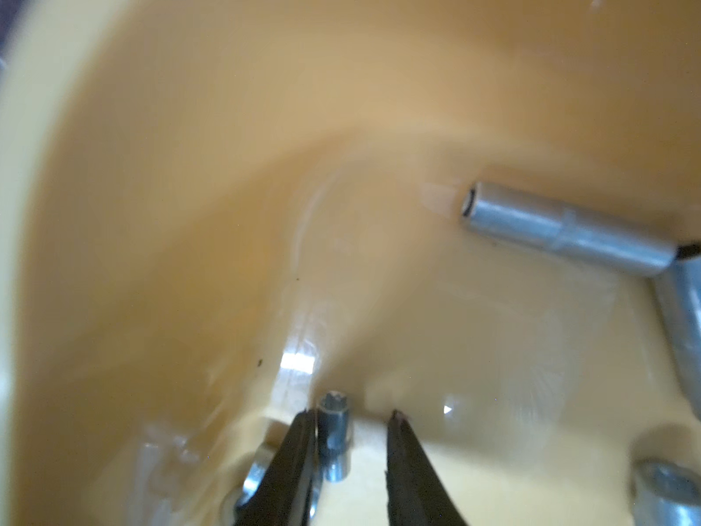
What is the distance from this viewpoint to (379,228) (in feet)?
0.274

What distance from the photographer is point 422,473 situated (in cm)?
6.9

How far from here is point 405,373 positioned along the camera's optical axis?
0.093m

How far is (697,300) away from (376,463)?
0.096m

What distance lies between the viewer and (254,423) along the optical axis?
10.0 cm

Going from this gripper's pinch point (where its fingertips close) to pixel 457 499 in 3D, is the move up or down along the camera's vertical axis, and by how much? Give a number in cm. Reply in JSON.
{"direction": "down", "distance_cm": 2.5}

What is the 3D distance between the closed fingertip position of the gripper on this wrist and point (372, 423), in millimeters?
8

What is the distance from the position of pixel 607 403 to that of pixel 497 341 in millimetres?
36

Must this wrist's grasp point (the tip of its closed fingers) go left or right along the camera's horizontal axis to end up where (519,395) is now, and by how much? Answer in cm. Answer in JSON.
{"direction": "right", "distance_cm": 5.1}

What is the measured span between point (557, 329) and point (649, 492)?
49mm

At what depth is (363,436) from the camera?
0.099 m

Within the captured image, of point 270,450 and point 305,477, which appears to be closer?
point 305,477

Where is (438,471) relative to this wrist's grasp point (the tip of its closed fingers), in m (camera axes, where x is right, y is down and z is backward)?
(0.030, 0.015, -0.003)

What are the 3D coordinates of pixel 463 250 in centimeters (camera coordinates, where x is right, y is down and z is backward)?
(3.1, -0.3, -8.3)

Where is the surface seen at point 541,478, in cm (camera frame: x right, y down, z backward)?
(6.1, 6.3, -9.5)

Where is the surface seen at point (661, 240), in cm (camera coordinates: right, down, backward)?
(7.2, -0.5, -6.9)

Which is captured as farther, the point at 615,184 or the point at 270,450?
the point at 270,450

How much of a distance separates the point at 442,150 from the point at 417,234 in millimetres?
22

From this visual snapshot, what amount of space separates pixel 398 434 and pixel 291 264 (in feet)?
0.179

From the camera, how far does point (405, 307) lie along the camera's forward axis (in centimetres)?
8.8

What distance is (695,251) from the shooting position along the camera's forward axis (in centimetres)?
6.9

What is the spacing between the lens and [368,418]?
9.8 centimetres

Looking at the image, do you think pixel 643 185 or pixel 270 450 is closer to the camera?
pixel 643 185

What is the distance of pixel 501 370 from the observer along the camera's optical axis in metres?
0.089

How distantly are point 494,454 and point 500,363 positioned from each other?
0.030m
